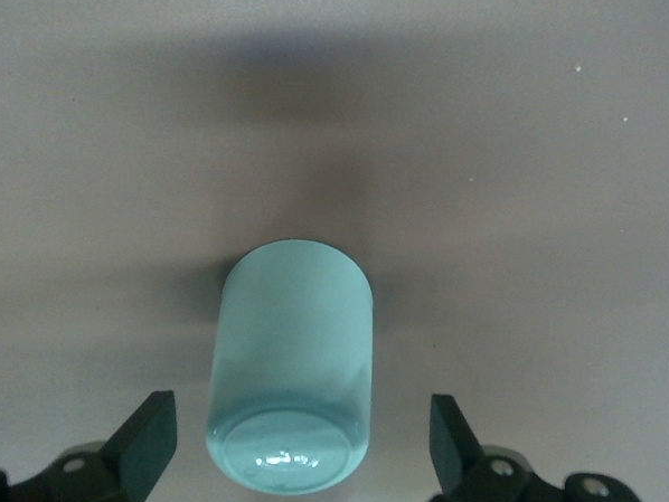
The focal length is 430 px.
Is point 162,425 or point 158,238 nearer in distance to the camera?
point 162,425

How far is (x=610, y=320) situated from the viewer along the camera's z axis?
9.06 inches

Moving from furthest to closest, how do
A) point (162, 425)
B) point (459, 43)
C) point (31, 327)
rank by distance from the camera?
point (31, 327) → point (459, 43) → point (162, 425)

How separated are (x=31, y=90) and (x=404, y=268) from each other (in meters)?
0.17

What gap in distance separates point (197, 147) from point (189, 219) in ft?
0.11

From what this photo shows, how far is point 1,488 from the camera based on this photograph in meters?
0.10

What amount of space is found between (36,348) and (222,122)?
158 millimetres

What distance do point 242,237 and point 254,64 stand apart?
0.07 meters

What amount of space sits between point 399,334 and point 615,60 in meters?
0.15

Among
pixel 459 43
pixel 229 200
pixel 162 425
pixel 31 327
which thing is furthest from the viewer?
pixel 31 327

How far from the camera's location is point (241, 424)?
0.463ft

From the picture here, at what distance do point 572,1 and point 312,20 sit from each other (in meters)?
0.10

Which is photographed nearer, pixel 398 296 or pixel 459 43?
pixel 459 43

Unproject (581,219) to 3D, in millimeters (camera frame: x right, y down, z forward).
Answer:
(115, -15, 199)

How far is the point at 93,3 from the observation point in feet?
0.49

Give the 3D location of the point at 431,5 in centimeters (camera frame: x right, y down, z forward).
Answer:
(3.5, -8.9, 15.4)

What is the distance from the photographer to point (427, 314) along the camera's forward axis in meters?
0.22

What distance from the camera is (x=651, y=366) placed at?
0.25 m

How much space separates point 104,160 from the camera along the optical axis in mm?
177

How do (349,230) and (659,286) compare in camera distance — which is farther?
(659,286)

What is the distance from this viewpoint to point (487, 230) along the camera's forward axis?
20.0 centimetres

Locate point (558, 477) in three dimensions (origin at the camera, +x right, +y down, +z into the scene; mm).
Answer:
(156, 158, 299)

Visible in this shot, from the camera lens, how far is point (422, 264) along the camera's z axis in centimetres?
20.8
